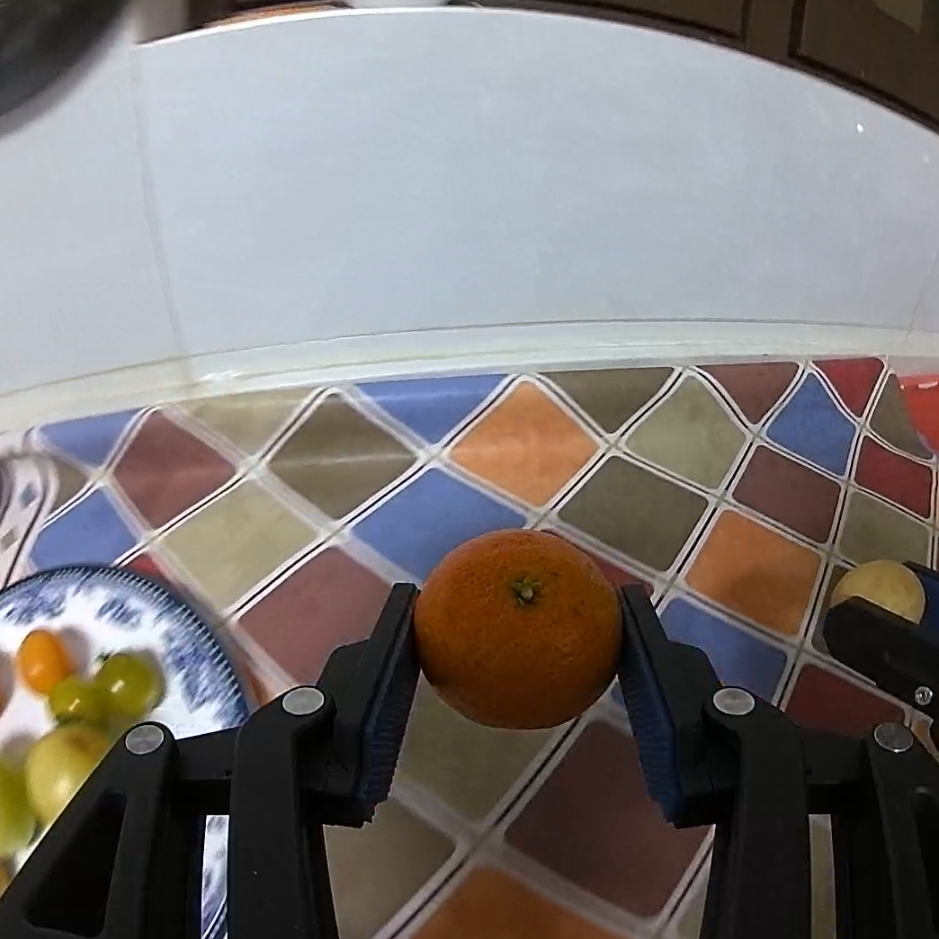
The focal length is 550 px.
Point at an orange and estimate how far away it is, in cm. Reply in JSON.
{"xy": [515, 615], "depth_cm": 9.1}
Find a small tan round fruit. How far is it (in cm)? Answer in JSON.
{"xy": [885, 583], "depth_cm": 12.8}
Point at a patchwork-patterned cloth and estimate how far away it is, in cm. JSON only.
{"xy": [521, 875], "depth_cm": 15.8}
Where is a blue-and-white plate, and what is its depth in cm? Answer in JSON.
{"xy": [101, 607], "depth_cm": 20.8}
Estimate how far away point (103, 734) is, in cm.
15.3
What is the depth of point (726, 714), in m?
0.071
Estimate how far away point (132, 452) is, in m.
0.275
